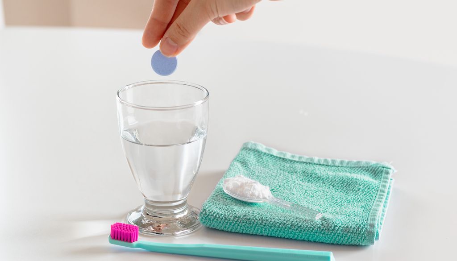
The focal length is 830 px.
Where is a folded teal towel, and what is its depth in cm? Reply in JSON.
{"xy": [308, 188], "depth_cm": 69.8}
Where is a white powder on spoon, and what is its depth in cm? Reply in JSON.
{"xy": [247, 188], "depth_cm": 66.5}
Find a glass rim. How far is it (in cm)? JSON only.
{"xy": [163, 107], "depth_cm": 62.8}
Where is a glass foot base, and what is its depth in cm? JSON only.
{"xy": [164, 222], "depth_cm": 65.3}
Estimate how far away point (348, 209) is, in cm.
65.7
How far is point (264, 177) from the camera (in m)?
0.718
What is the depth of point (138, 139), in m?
0.649
